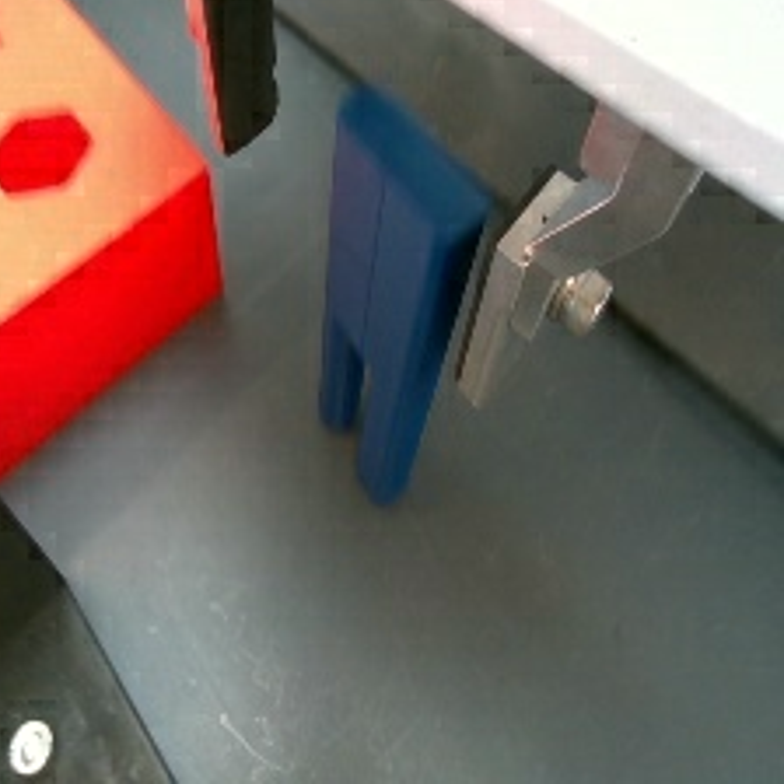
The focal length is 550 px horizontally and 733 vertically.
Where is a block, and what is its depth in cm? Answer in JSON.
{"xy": [407, 218], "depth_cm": 11.3}
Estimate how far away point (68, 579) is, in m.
0.173
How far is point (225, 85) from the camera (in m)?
0.147
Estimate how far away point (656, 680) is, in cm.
16.7
